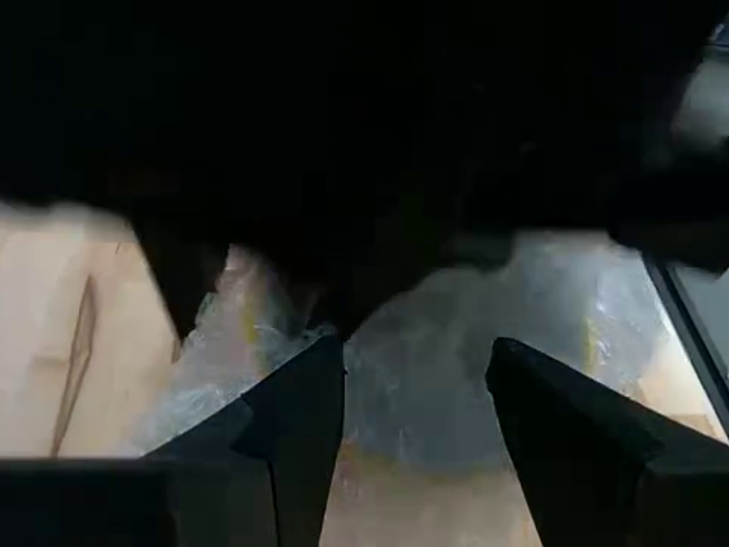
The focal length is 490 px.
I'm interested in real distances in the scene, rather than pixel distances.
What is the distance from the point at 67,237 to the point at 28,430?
3.98 inches

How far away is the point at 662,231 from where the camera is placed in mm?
94

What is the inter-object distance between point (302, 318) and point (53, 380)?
0.460 feet

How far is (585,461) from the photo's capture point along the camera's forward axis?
6.7 cm

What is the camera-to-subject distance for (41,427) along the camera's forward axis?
192 mm

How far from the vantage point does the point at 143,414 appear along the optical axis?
0.657ft

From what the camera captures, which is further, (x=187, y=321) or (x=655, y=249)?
(x=187, y=321)

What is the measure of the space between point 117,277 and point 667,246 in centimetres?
23.0

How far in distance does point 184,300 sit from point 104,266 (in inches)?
5.50

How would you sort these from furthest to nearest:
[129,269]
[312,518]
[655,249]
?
1. [129,269]
2. [655,249]
3. [312,518]

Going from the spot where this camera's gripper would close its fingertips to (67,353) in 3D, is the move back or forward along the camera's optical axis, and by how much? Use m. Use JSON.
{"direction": "forward", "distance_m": 0.104}

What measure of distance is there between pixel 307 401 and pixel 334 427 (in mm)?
18

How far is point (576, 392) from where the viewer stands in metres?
0.076

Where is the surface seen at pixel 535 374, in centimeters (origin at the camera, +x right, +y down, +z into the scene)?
(3.0, 1.7, 8.4)

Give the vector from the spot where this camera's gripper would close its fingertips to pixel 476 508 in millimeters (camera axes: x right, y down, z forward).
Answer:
(31, 73, 83)

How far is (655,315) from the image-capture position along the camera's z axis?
0.267 meters

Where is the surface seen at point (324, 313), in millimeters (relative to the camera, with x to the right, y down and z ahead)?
(-10, 10, 126)

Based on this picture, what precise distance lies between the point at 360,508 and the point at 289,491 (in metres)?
0.141

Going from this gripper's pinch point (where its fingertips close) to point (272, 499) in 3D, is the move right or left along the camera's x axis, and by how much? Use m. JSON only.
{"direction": "left", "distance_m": 0.024}

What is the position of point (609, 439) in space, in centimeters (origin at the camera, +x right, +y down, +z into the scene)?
(3.2, 2.2, 6.2)

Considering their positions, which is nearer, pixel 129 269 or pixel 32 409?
pixel 32 409

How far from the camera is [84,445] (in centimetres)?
19.0

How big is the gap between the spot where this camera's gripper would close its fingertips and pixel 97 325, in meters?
0.175

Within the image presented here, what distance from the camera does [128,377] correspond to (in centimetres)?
20.9

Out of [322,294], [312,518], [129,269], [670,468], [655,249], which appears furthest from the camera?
[129,269]

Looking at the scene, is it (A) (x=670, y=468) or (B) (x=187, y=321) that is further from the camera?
(B) (x=187, y=321)

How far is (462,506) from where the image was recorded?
0.192 m
